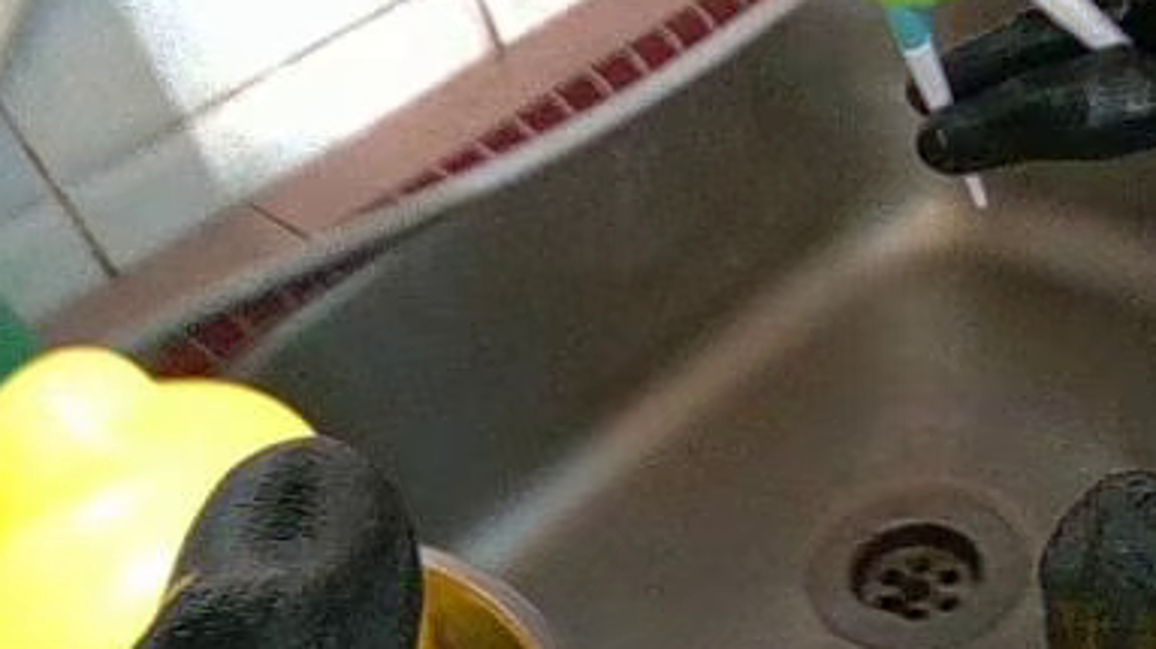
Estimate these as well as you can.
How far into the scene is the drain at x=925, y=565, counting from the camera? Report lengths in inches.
18.9

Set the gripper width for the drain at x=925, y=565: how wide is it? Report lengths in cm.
8.3

